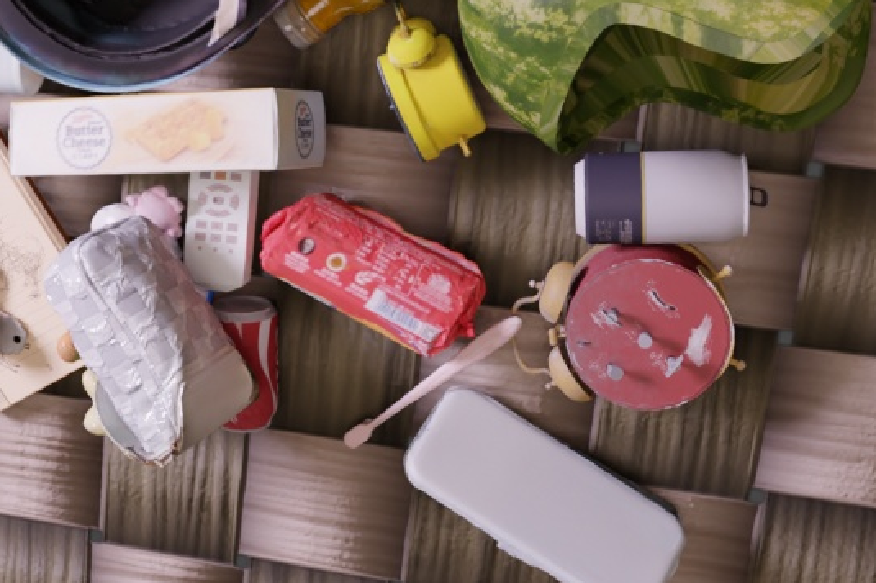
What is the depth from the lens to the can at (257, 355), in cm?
115.8
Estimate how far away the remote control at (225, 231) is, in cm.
114.0
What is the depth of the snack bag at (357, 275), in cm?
110.4
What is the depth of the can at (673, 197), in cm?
104.8
